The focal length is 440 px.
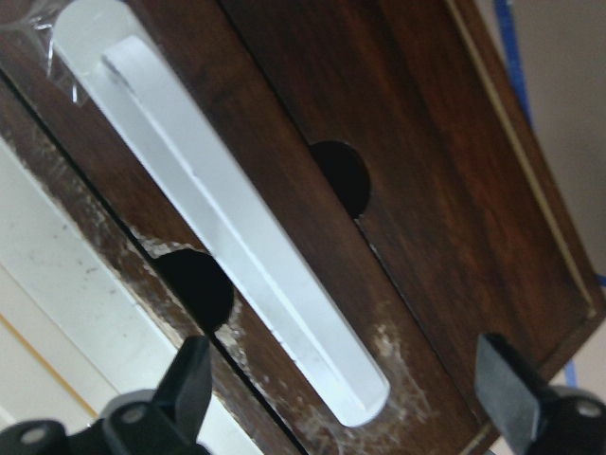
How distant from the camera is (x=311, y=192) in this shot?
7.51 inches

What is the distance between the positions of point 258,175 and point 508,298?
15.0 centimetres

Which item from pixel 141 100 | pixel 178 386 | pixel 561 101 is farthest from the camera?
pixel 561 101

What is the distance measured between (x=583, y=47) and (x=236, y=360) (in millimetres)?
196

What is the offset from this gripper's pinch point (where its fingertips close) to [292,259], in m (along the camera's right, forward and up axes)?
(-0.018, 0.004, 0.026)

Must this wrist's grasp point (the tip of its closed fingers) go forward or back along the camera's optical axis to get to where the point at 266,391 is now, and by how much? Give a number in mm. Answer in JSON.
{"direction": "forward", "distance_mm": 29}

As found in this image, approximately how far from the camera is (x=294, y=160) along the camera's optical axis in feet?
0.612

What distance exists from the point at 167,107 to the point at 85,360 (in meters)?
0.101

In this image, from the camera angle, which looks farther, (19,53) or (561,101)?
(561,101)

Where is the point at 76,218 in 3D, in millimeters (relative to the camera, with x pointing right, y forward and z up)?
(-83, 157, 3)

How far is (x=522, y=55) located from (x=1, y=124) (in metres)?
0.217

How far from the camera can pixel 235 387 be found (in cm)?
18.4

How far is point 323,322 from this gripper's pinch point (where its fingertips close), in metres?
0.018

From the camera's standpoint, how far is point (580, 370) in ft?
1.111

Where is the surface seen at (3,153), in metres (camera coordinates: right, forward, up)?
(-0.106, 0.152, 0.025)

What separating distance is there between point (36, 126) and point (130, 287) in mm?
64

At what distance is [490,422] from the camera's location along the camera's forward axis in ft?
0.780

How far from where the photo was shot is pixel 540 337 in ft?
0.810

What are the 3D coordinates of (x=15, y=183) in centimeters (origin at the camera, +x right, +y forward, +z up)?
(-10.3, 15.4, 1.5)

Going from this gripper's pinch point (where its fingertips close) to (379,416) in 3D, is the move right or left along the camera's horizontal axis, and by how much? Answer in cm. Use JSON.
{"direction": "right", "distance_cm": 2.1}

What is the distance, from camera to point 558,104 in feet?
0.696

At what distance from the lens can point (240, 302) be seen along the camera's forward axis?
0.180 m

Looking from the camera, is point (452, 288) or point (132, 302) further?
point (452, 288)

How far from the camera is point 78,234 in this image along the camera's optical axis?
0.163 m

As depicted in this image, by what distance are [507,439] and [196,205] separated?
120 mm

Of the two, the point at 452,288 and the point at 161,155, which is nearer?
the point at 161,155

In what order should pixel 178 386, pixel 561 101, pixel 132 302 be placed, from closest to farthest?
pixel 178 386
pixel 132 302
pixel 561 101
